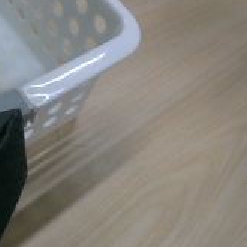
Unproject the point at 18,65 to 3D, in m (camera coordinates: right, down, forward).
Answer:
(-0.069, -0.039, 0.212)

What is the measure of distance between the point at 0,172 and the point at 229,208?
176 mm

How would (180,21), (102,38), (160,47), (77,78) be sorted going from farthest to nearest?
(180,21)
(160,47)
(102,38)
(77,78)

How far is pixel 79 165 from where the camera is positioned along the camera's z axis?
0.634ft

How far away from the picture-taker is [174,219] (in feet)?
0.65

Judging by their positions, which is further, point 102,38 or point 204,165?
point 204,165

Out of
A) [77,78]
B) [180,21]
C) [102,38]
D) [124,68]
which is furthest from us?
[180,21]

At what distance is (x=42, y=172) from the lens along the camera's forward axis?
18.4 centimetres

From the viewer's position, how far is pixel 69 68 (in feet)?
0.40

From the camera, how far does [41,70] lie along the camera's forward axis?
0.21 metres

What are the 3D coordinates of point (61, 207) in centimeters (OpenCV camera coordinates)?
(-3.3, 4.5, 17.8)

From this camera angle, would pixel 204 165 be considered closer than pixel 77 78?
No

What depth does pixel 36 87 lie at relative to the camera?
0.369ft

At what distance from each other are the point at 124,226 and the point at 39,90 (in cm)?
10.4

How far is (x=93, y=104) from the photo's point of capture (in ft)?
0.71

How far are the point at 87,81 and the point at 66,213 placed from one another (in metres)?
0.09

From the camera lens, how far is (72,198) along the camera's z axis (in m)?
0.18

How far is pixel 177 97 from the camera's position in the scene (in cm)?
24.5

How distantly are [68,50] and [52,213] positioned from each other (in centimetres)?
9.1

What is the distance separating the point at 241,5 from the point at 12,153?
32.8cm

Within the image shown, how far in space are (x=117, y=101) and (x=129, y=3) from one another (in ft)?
0.35

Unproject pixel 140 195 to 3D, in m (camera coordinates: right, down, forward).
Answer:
(0.010, 0.043, 0.197)

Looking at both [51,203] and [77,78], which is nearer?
[77,78]
